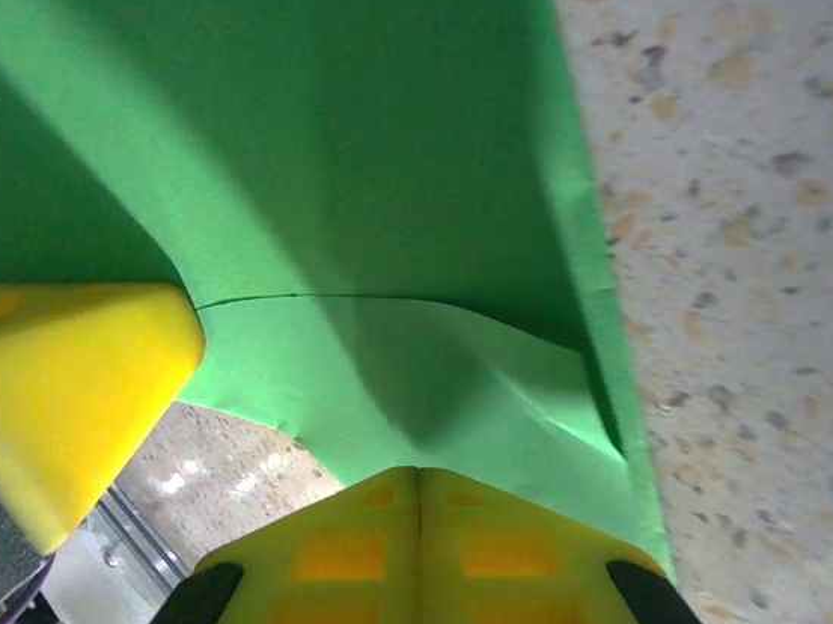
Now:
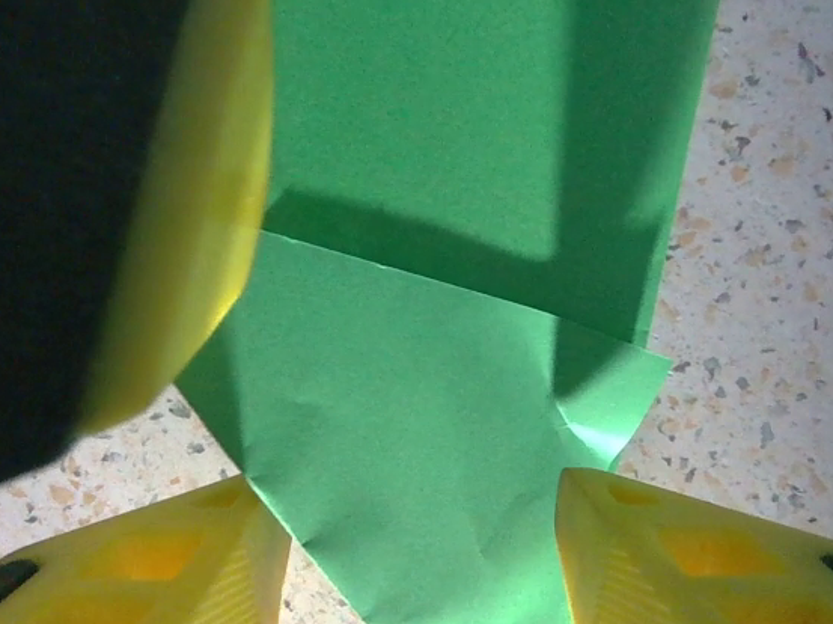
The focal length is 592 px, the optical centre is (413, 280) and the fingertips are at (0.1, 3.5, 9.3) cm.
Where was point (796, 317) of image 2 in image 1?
out of view
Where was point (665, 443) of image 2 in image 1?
[691, 496]
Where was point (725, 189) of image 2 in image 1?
[653, 137]
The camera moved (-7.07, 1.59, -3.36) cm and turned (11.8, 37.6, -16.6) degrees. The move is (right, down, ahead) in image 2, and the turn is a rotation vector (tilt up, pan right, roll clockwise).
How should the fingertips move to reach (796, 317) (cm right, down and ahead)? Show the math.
In image 1: out of view, so can't triangulate
Depth ≈ 10.1 cm
Right of the camera = (x − centre x) × depth / focal length = (796 − 413) × 10.1 / 592 = 6.5 cm
Down from the camera = (y − centre y) × depth / focal length = (317 − 280) × 10.1 / 592 = 0.6 cm
From the fingertips = (right, down, depth) − fingertips = (6.5, 0.6, 10.1) − (0.1, 3.5, 9.3) = (6.4, -2.9, 0.8) cm
Between the fingers? no
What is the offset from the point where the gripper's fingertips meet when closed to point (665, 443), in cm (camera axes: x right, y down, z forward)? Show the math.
In image 1: (691, 496)
Lens distortion: small
Corrected for the turn = (691, 496) rotated by (-11.8, -37.6, 16.6) degrees = (196, 654)
Parallax in x = 196 − 665 = -469 px
Pixels from centre = 196 − 413 = -217 px
Depth = (focal length × move right − pixels from centre × move ahead) / parallax = (592 × (-7.07) − (-217) × (-3.36)) / (-469) = (-4185.44 − 729.12) / (-469) = -4914.56 / (-469) = 10.5 cm
Right of the camera = (x − centre x) × depth / focal length = (665 − 413) × 10.5 / 592 = 4.5 cm
Down from the camera = (y − centre y) × depth / focal length = (443 − 280) × 10.5 / 592 = 2.9 cm
From the fingertips = (right, down, depth) − fingertips = (4.5, 2.9, 10.5) − (0.1, 3.5, 9.3) = (4.4, -0.6, 1.2) cm
Between the fingers? maybe
